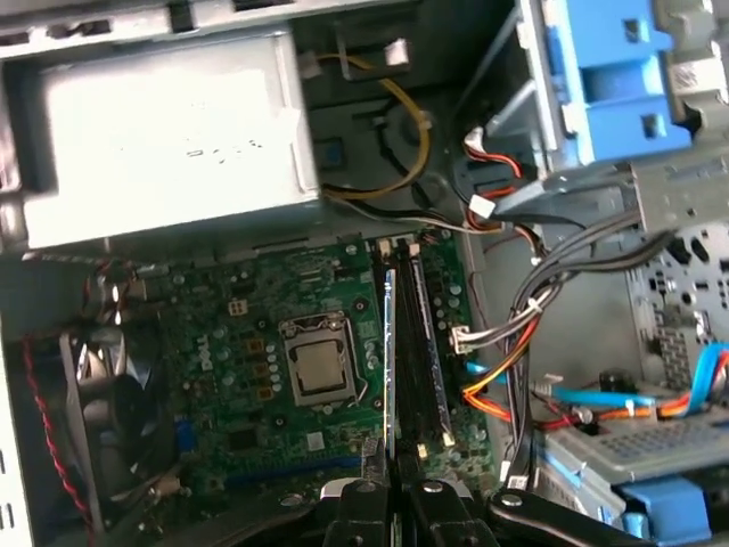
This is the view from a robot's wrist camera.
From the viewpoint of this photo, the spot at pixel (43, 116) is 19.8 centimeters away.
As the crow flies, the spot at pixel (579, 345) to the spot at pixel (116, 197) is 34.9 centimeters.
The spot at pixel (627, 394) has a depth from the camera of 30.9 centimeters.
From the viewpoint, the spot at pixel (292, 388) is farther than the spot at pixel (530, 27) by approximately 13.8 centimeters.
Looking at the spot at pixel (73, 250) and the spot at pixel (579, 345), the camera sits closer to the spot at pixel (73, 250).
A string stretched from the spot at pixel (530, 27) to the spot at pixel (627, 394) would measure 24.5 centimeters.
From the look of it, the spot at pixel (116, 197) is 19.9 centimeters from the camera.
